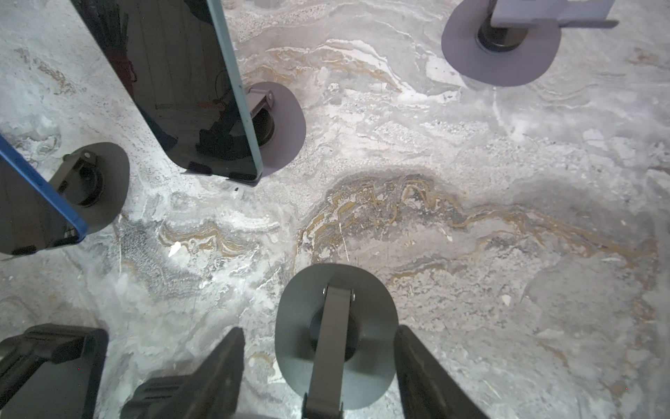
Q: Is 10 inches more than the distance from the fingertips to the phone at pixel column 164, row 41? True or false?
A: True.
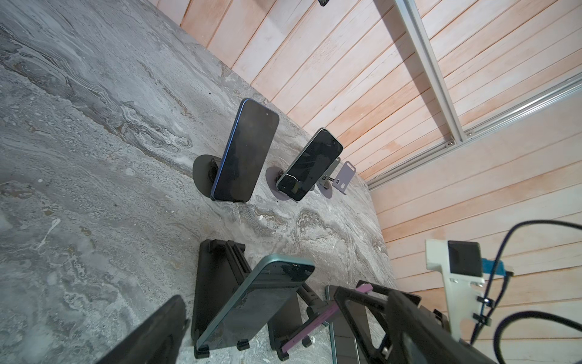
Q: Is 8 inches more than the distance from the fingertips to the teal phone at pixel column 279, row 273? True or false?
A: True.
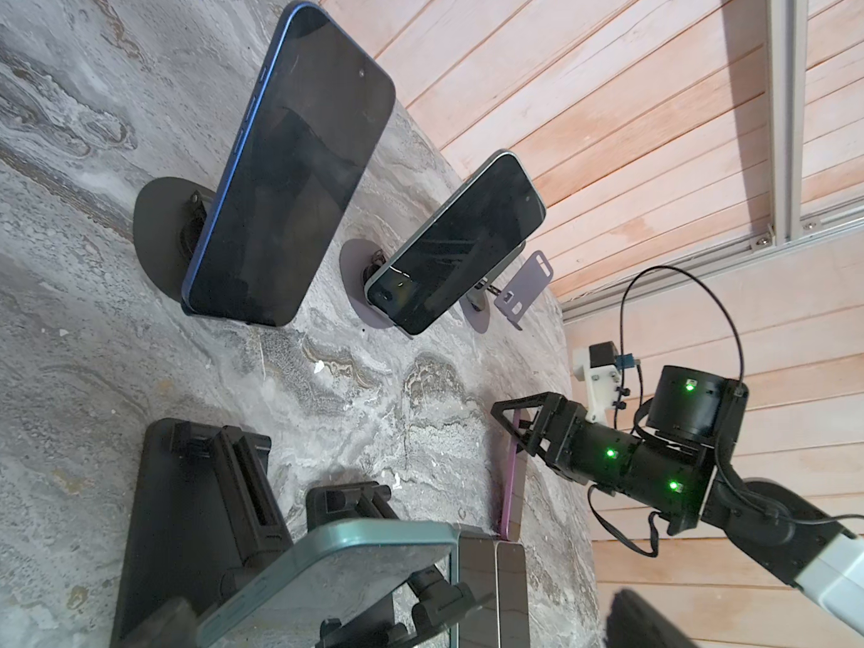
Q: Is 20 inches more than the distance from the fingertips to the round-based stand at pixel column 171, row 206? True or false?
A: True.
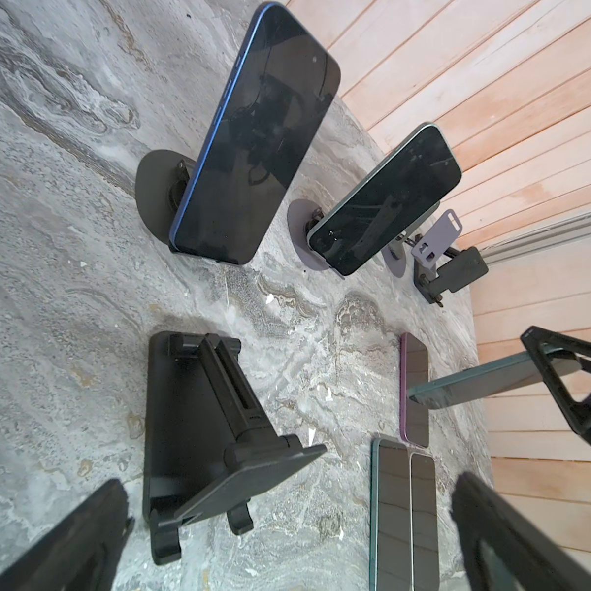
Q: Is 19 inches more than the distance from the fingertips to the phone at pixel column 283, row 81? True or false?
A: True.
